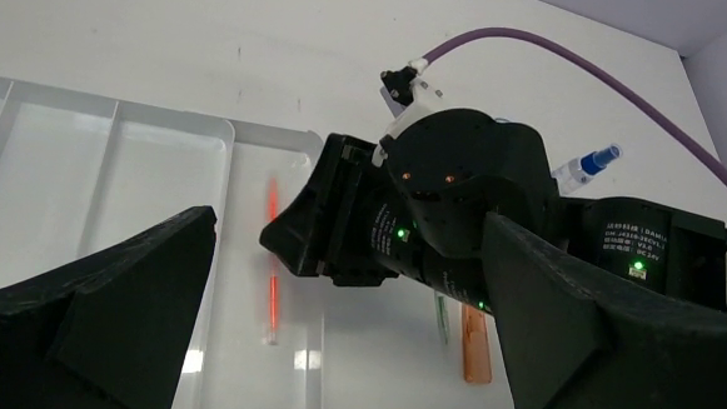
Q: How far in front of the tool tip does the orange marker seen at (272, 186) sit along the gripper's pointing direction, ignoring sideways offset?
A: 206mm
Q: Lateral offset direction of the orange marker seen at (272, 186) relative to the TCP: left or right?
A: left
